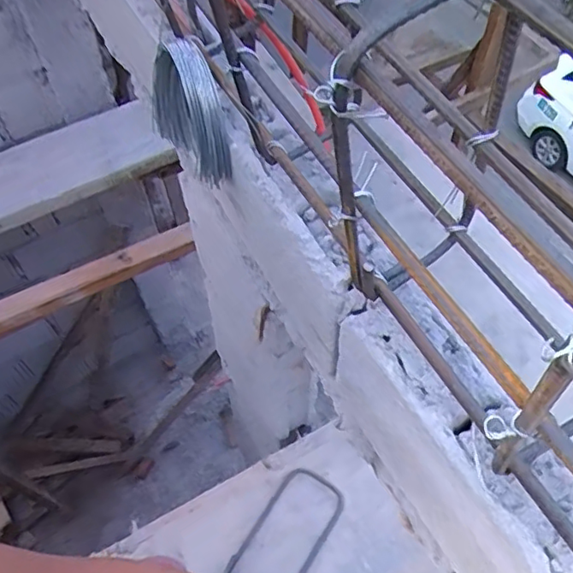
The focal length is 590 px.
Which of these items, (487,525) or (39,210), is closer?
(487,525)

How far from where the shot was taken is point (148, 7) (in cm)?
86.5

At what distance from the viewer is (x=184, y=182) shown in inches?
44.32

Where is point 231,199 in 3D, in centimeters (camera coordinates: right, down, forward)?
(-7.5, -11.8, 79.9)

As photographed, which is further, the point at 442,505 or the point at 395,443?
the point at 395,443

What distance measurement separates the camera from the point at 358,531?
4.121ft

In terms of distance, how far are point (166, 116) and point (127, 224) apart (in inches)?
74.26

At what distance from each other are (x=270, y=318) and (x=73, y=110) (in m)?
1.49

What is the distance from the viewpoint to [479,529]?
50.9 centimetres

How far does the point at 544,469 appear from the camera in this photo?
1.587ft

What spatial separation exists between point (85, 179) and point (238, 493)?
98.7cm

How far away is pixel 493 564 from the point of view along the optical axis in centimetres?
51.5

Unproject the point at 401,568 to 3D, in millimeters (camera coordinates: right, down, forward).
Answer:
(236, 578, 1205)

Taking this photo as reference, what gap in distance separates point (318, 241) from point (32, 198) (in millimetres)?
1313

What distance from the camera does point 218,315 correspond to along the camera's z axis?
1.56 metres

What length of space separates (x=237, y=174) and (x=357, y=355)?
27.9 centimetres

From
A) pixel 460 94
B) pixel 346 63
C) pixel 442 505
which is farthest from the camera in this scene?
pixel 460 94

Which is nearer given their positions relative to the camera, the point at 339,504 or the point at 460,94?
the point at 339,504

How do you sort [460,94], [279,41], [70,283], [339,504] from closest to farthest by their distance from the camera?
1. [279,41]
2. [339,504]
3. [70,283]
4. [460,94]

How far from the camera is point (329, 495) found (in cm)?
129.2

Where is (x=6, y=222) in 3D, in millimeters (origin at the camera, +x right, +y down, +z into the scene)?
(-831, -189, 1743)

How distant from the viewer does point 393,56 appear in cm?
47.7

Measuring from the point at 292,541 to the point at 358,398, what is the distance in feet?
2.36
